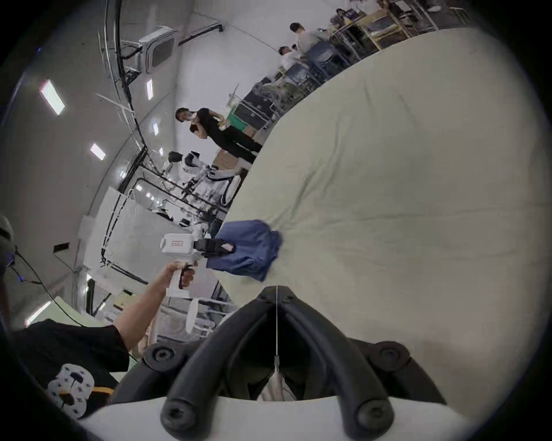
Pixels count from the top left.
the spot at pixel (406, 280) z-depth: 18 centimeters
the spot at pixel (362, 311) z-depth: 21 centimeters
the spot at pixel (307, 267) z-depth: 35 centimeters
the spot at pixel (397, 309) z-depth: 17 centimeters
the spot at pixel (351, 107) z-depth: 49 centimeters
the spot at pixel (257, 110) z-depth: 451 centimeters
